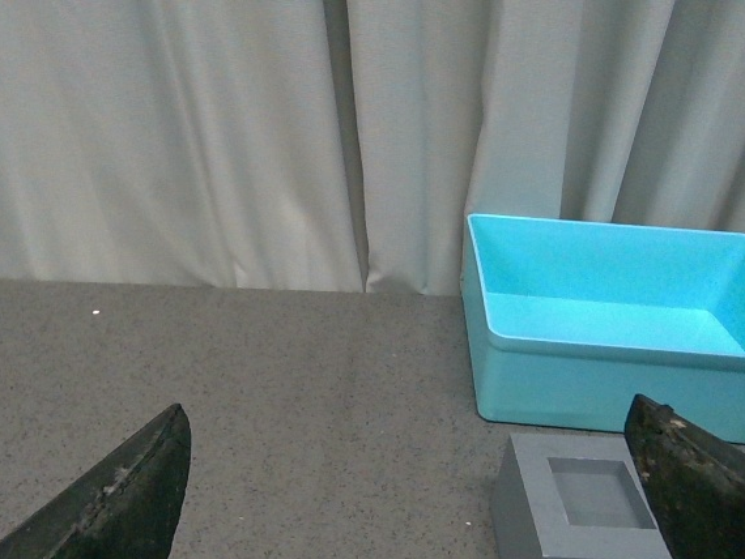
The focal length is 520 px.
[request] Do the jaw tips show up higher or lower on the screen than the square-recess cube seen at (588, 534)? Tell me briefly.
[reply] In the shot, the jaw tips appear higher than the square-recess cube seen at (588, 534).
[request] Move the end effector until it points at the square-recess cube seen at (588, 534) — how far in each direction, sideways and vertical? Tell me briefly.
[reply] Just 0.124 m right and 0.184 m down.
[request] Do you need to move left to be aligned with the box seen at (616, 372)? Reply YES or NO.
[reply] NO
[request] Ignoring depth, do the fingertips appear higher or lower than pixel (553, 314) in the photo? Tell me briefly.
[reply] The fingertips are lower in the photo.
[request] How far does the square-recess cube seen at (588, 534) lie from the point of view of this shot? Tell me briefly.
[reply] Maybe 0.292 m.
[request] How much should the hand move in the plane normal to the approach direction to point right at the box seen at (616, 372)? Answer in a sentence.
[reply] Move 0.203 m right and 0.177 m down.
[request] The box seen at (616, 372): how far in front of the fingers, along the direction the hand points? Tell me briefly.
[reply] About 0.261 m.
